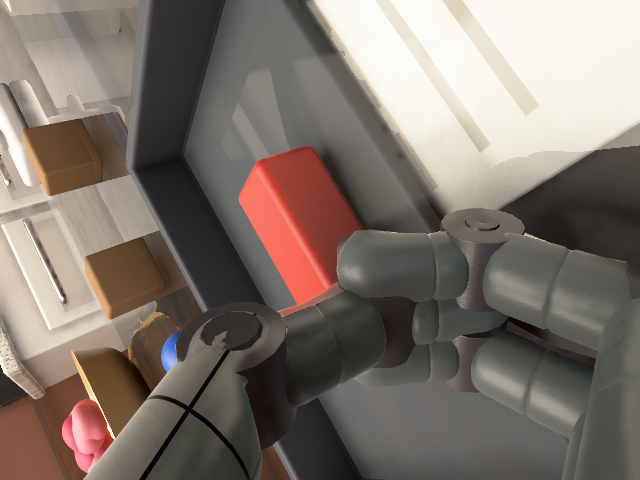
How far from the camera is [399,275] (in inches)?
3.39

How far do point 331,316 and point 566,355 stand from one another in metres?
0.049

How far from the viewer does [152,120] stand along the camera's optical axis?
197mm

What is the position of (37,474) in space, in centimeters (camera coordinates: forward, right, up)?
(169.9, -107.2, -89.0)

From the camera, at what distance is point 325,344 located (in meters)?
0.082

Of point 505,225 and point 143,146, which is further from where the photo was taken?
point 143,146

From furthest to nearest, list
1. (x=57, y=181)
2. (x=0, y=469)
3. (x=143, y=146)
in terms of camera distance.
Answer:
(x=0, y=469) > (x=57, y=181) > (x=143, y=146)

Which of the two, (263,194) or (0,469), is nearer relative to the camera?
(263,194)

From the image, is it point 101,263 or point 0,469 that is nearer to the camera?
point 101,263

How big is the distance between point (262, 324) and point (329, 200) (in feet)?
0.191

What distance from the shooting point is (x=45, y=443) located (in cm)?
174.7

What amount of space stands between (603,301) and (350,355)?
0.043m

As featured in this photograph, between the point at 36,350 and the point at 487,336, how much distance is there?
1414 millimetres

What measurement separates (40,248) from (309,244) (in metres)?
1.356

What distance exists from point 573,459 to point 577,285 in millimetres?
29

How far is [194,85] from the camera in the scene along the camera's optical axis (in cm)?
19.1

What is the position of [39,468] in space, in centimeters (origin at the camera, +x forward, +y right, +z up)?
(170.9, -107.1, -87.2)

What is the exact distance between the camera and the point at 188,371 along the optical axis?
0.072 m

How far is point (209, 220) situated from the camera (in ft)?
0.755

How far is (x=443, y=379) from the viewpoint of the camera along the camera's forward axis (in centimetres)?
10.1

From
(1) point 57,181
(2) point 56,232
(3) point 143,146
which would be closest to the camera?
(3) point 143,146

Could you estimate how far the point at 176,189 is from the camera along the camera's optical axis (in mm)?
230

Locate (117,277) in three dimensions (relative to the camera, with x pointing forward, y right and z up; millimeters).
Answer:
(372, -168, -31)
